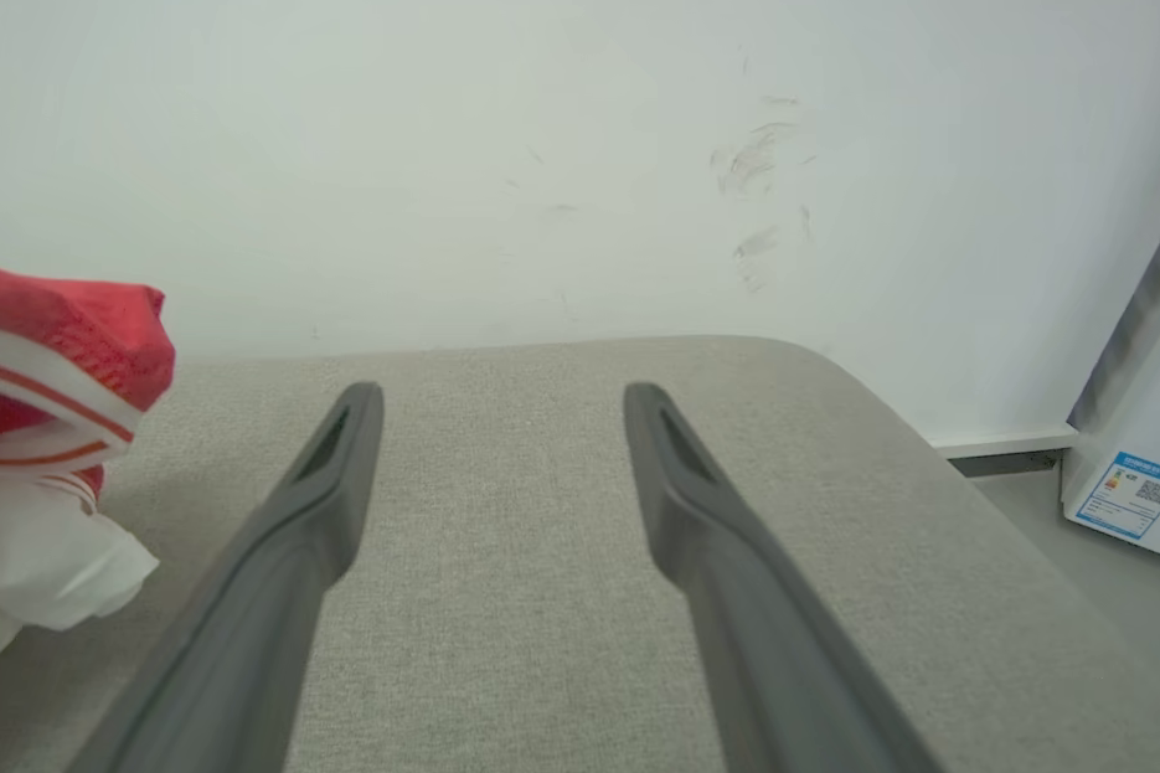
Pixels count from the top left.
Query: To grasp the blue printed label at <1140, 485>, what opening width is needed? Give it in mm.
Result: 71 mm.
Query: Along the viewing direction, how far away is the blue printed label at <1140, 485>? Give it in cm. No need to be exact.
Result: 67 cm.
